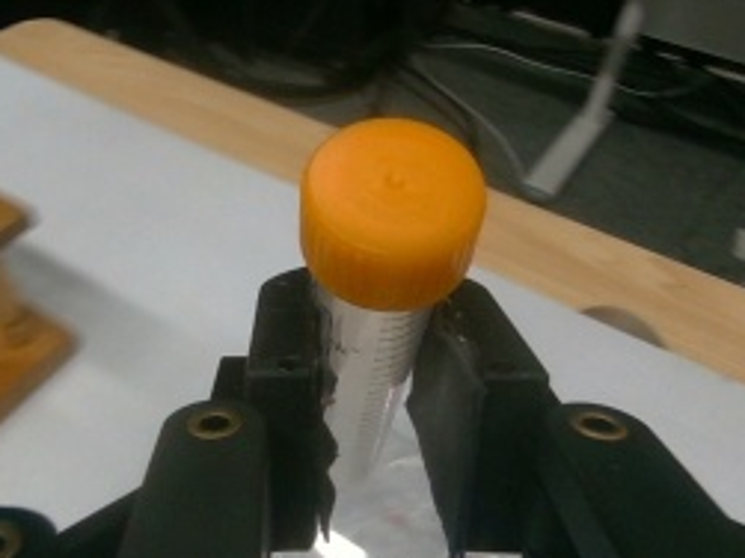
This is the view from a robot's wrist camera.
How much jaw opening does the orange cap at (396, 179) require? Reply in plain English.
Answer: Approximately 2.0cm.
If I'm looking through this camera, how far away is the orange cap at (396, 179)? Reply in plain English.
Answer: About 7.2cm.
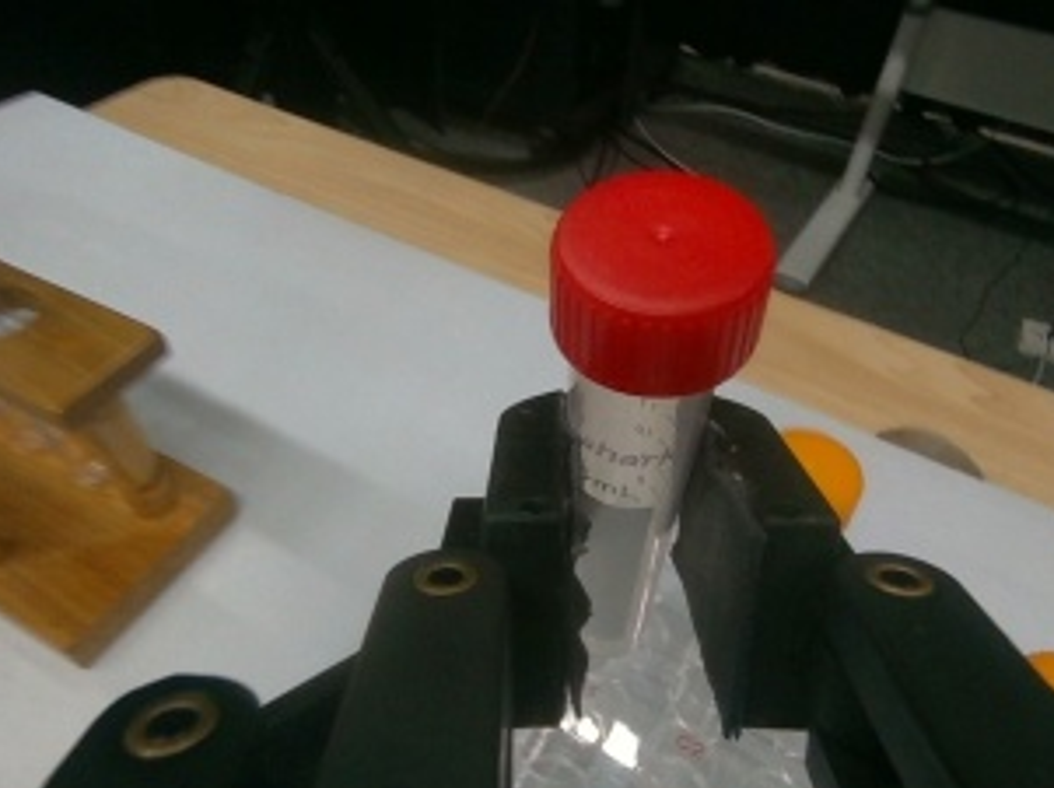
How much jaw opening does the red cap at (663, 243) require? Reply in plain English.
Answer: Approximately 1.9cm.
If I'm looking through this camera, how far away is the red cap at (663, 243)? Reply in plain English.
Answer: About 6.8cm.
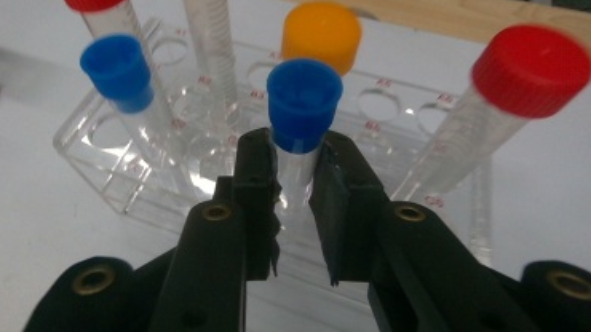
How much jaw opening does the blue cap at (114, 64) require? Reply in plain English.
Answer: Approximately 1.4cm.
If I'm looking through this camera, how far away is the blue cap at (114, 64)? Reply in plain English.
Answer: About 9.1cm.
